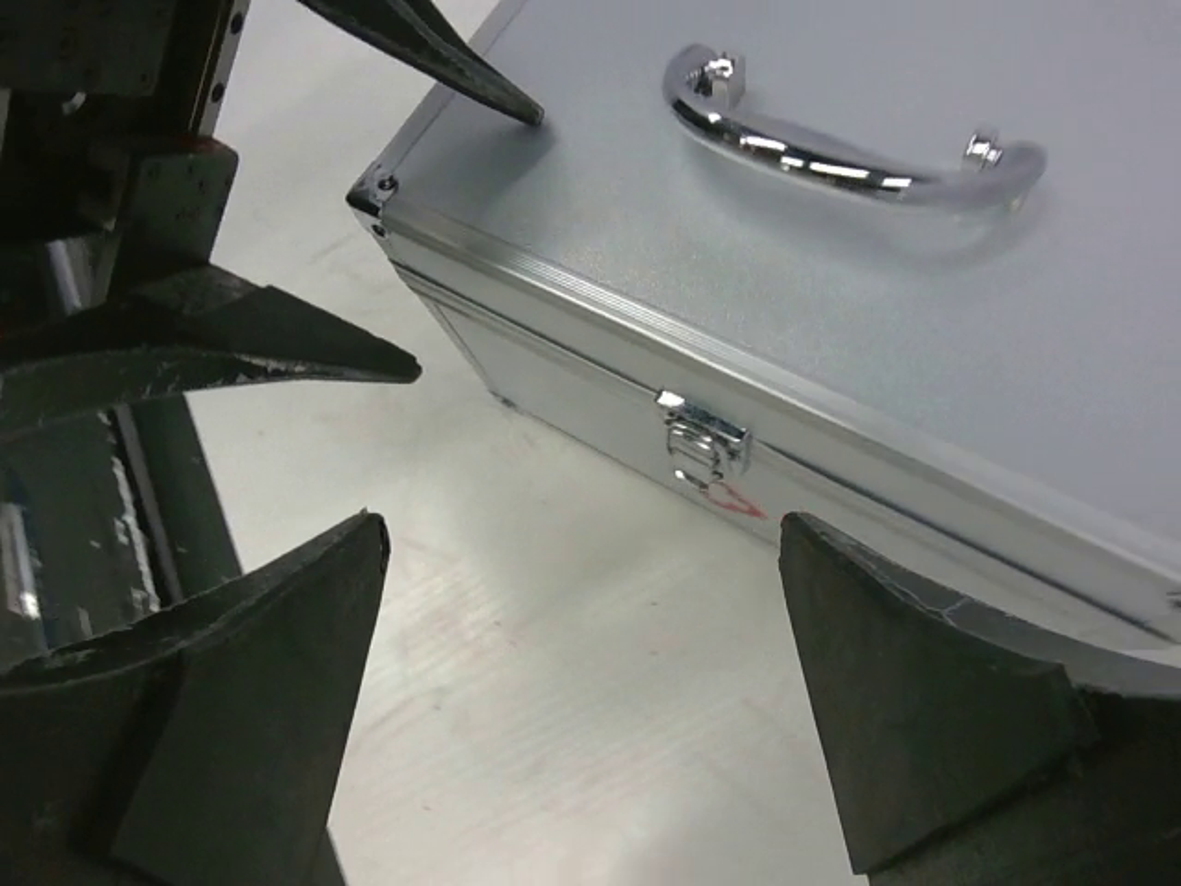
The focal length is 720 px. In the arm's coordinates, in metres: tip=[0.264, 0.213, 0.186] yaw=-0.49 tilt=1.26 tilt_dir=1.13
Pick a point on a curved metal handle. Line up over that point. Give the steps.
Curved metal handle: at (703, 78)
Going straight down, the gripper lands at: (646, 628)
Offset right in the image ≈ 0.033 m
Offset up in the image ≈ 0.123 m
Image right, in the arm's axes = (cos(yaw), sin(yaw)) = (cos(-0.49), sin(-0.49)) = (0.882, -0.471)
Image up, in the arm's axes = (-sin(yaw), cos(yaw)) = (0.471, 0.882)
Move = offset right * image right + offset up * image up = 0.033 * (0.882, -0.471) + 0.123 * (0.471, 0.882) = (0.087, 0.093) m
Goal = tip + move = (0.264, 0.213) + (0.087, 0.093) = (0.351, 0.306) m
Length of the move = sqrt(0.087^2 + 0.093^2) = 0.127 m
Lined up before moving (within 0.02 m)? 0.127 >= 0.02, so no
